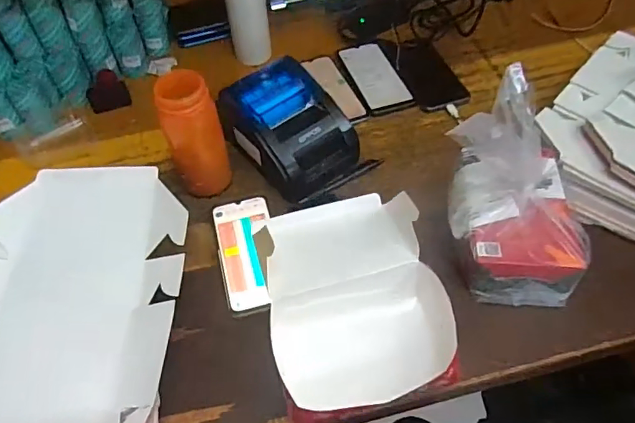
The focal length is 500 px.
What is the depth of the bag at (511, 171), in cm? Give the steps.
Edges: (512, 64), (561, 306)
Actual size parallel to the image plane ≈ 26.4 cm
Size in pixels = √((561 − 512)² + (306 − 64)²) = 247 px
Distance = focal length × actual size ÷ size in pixels = 500 × 26.4 ÷ 247 = 53.4 cm
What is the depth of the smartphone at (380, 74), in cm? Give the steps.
Edges: (355, 46), (393, 110)
Actual size parallel to the image plane ≈ 12.3 cm
Size in pixels = √((393 − 355)² + (110 − 46)²) = 74 px
Distance = focal length × actual size ÷ size in pixels = 500 × 12.3 ÷ 74 = 83.1 cm
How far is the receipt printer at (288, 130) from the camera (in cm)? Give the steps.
Edges: (241, 77), (335, 181)
Actual size parallel to the image plane ≈ 19.6 cm
Size in pixels = √((335 − 241)² + (181 − 77)²) = 140 px
Distance = focal length × actual size ÷ size in pixels = 500 × 19.6 ÷ 140 = 70.0 cm
